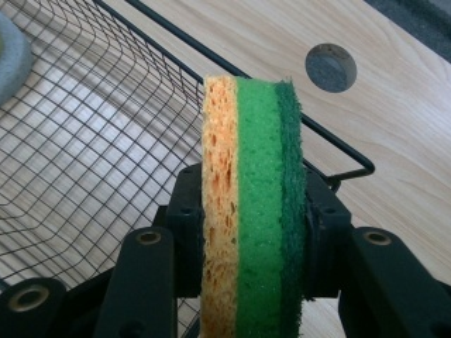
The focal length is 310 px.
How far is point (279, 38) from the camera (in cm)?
27.8
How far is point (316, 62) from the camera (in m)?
0.289
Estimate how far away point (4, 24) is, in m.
0.224
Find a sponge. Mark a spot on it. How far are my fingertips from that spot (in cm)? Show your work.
Where the fingertips would meet: at (243, 186), depth ≈ 11.2 cm
Sponge: at (251, 172), depth ≈ 7.6 cm
Forward = object depth - fingertip depth = 7.6 - 11.2 = -3.6 cm
Right of the fingertips ≈ -0.1 cm
Down from the fingertips ≈ -0.6 cm
Total distance = √(forward² + right² + down²) = √((-3.6)² + (-0.1)² + (-0.6)²) = 3.7 cm
